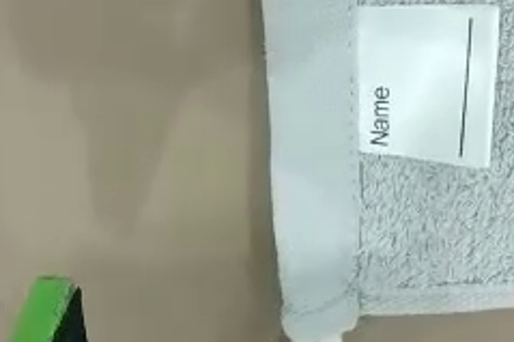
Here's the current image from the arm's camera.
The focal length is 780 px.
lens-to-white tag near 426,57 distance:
0.147m.
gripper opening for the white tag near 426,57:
0.027m.
